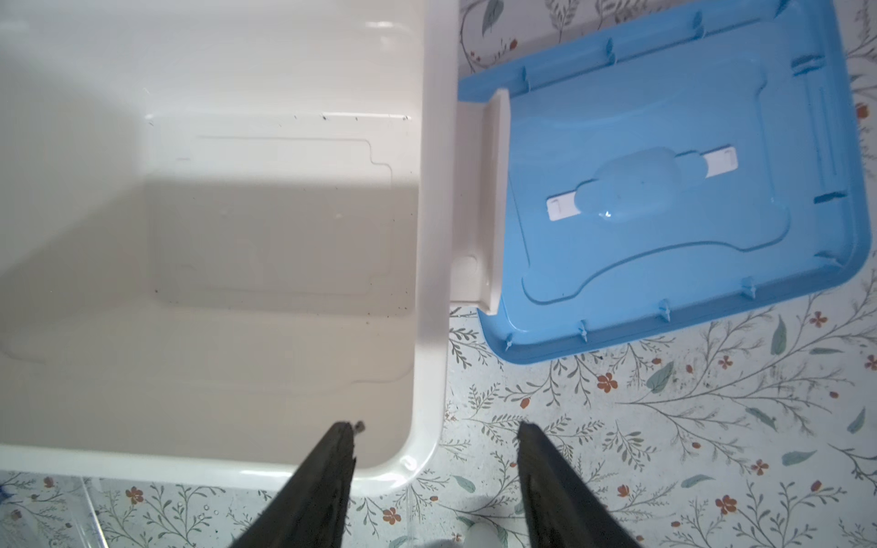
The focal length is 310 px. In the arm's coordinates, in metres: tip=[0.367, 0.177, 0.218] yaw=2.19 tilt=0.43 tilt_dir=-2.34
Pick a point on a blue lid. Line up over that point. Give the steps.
Blue lid: pixel (686, 210)
Going straight down, the gripper lands at: (438, 394)
Error right in the picture ≈ 0.213 m
Error up in the picture ≈ 0.087 m
Picture right, in the arm's axes = (cos(yaw), sin(yaw)) = (cos(2.19), sin(2.19)) = (-0.580, 0.814)
Picture up, in the arm's axes = (-sin(yaw), cos(yaw)) = (-0.814, -0.580)
Move = error right × picture right + error up × picture up = 0.213 × (-0.580, 0.814) + 0.087 × (-0.814, -0.580) = (-0.194, 0.123) m
New position = tip + move = (0.367, 0.177) + (-0.194, 0.123) = (0.173, 0.300) m
Distance to move = √((-0.194)² + 0.123²) = 0.230 m
Lined up before the move (within 0.02 m)? 0.230 ≥ 0.02, so no
